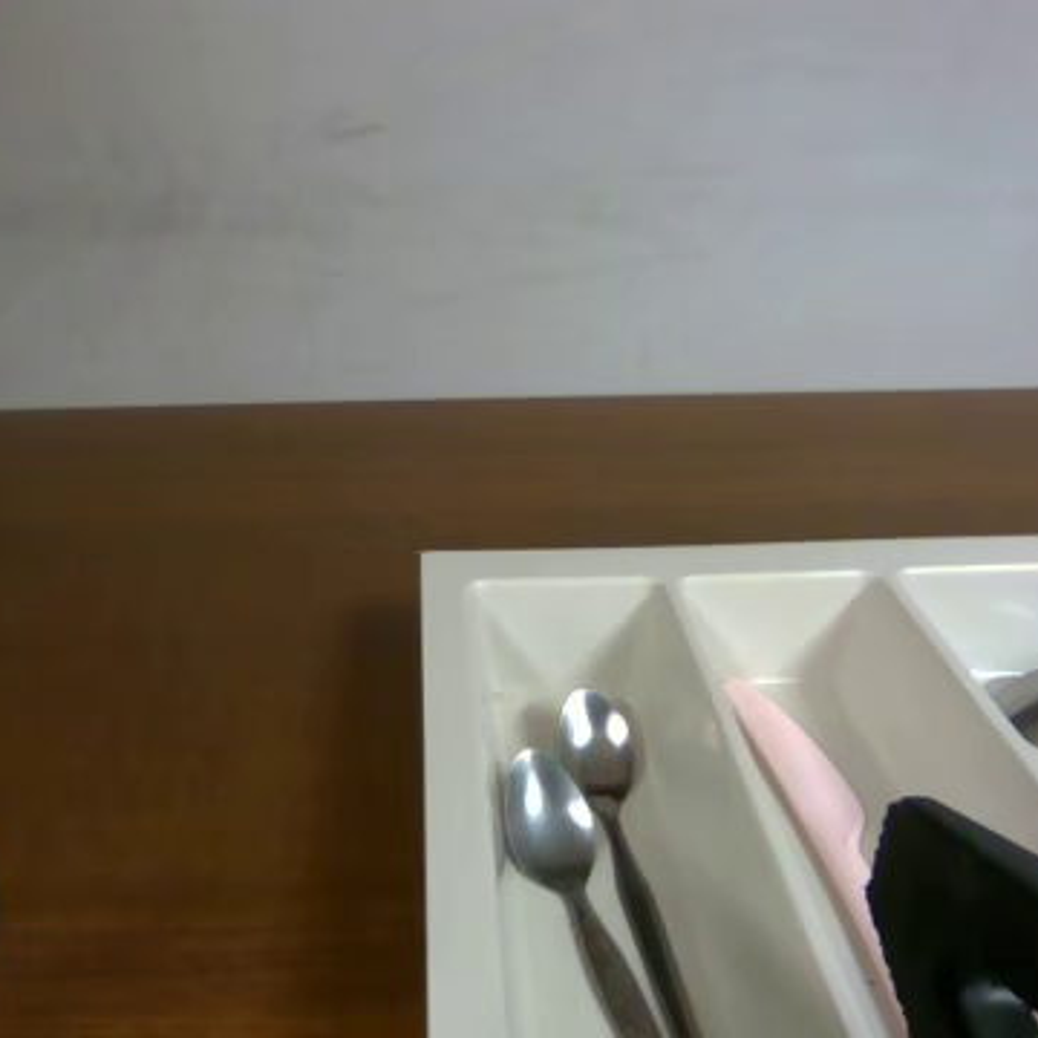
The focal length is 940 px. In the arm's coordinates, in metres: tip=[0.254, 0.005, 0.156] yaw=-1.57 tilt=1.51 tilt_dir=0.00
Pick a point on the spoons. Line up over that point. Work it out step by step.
Spoons: pixel (566, 808)
Where the gripper would land: below the picture
Gap right in the picture ≈ 0.038 m
Gap up in the picture ≈ 0.145 m
Picture right, in the arm's axes = (cos(yaw), sin(yaw)) = (cos(-1.57), sin(-1.57)) = (0.001, -1.000)
Picture up, in the arm's axes = (-sin(yaw), cos(yaw)) = (1.000, 0.001)
Move = gap right · picture right + gap up · picture up = 0.038 · (0.001, -1.000) + 0.145 · (1.000, 0.001) = (0.145, -0.038) m
Goal = tip + move = (0.254, 0.005) + (0.145, -0.038) = (0.399, -0.033) m
Distance to move = √(0.145² + (-0.038)²) = 0.150 m
Lined up before moving (within 0.02 m)? 0.150 ≥ 0.02, so no
